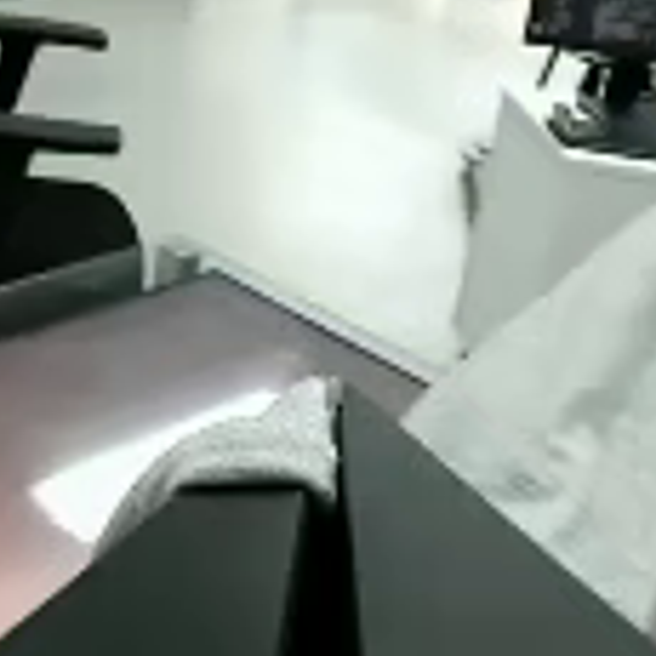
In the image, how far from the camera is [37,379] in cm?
128.9

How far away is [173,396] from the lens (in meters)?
1.314

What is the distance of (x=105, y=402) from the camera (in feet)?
4.183

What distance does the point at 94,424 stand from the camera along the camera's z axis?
48.75 inches

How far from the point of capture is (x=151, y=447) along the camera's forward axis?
122.8cm

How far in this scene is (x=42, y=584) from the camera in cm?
103.1

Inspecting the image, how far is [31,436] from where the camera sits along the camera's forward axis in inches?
47.17

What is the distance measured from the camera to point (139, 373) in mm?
1338

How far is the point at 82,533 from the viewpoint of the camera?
43.13 inches
